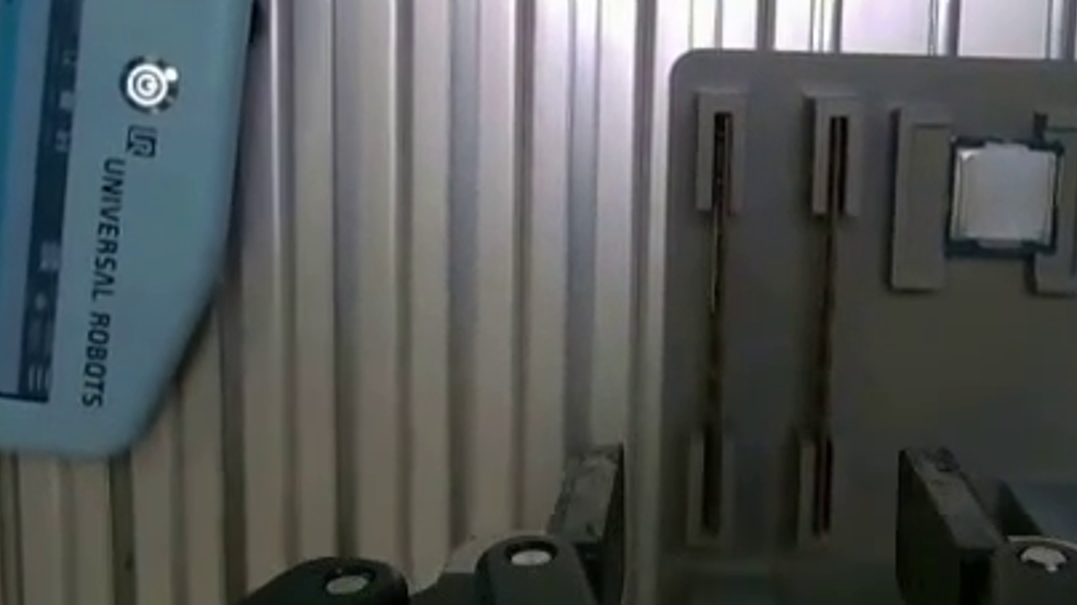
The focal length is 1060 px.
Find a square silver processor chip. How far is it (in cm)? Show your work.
Pixel: (1006, 179)
Opposite edges: (1000, 249), (1006, 143)
Apparent size = √((1006 − 1000)² + (249 − 143)²) = 106 px
Real size ≈ 3.5 cm
Distance = focal length × real size ÷ apparent size = 1060 × 3.5 ÷ 106 = 35.0 cm
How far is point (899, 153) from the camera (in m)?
0.34
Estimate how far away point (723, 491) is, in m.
0.34
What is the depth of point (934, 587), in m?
0.13
